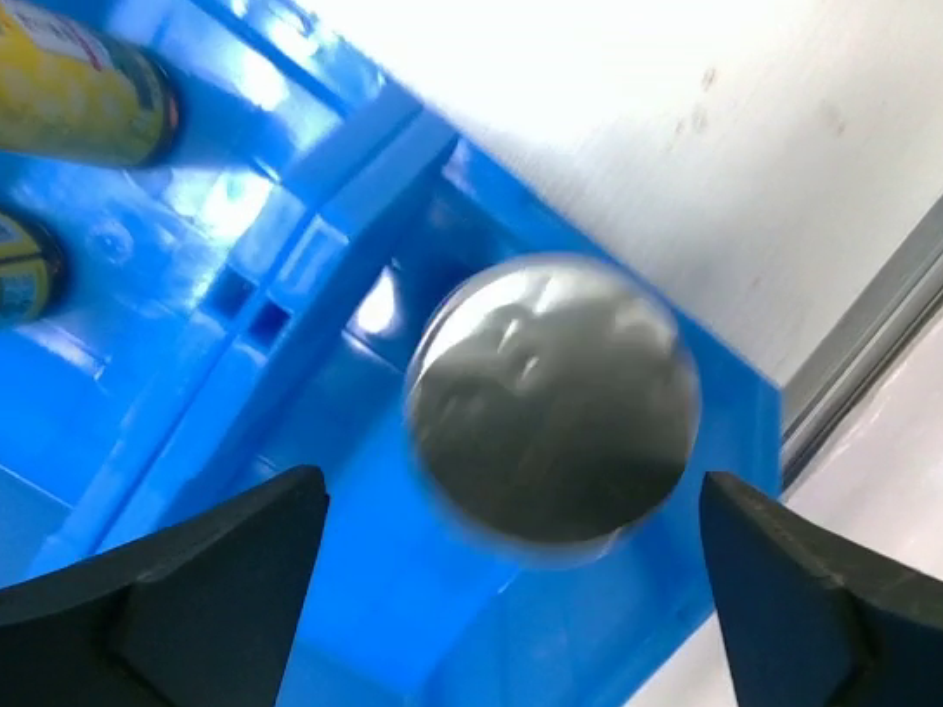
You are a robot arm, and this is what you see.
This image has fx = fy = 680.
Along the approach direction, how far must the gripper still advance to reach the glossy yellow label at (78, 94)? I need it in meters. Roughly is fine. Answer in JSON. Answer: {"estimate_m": 0.11}
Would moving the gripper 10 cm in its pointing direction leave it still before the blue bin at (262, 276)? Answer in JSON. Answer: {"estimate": false}
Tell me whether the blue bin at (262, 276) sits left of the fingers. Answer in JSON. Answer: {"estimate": true}
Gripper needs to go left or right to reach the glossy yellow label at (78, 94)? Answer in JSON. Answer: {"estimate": "left"}
